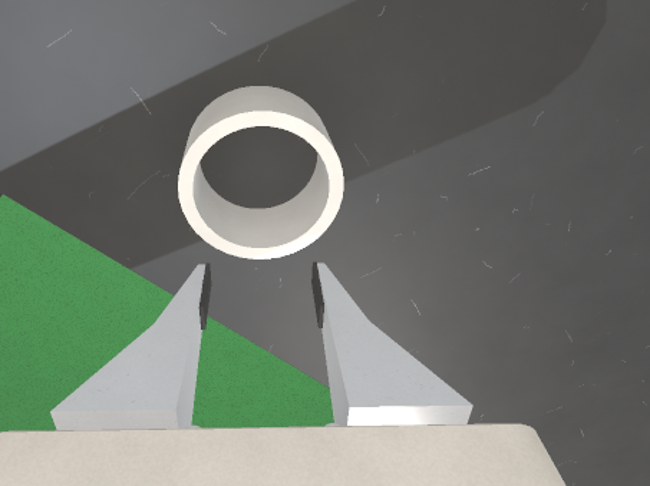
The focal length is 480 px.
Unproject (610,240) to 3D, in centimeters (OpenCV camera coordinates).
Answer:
(20.7, -0.4, 38.4)

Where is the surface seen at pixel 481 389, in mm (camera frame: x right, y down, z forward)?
(137, 131, 461)

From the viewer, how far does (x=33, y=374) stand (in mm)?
1410

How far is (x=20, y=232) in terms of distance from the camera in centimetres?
114.0

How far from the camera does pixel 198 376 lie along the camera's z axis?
151.4cm

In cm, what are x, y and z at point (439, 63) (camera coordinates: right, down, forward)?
(6.5, -10.7, 28.8)

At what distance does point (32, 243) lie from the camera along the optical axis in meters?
1.161

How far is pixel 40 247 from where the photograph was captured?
1.172m

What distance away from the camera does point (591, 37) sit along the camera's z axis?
29.5cm

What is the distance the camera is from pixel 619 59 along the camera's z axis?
1.001 ft

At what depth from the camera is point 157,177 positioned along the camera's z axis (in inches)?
11.70

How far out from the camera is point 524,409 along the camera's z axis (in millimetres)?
486
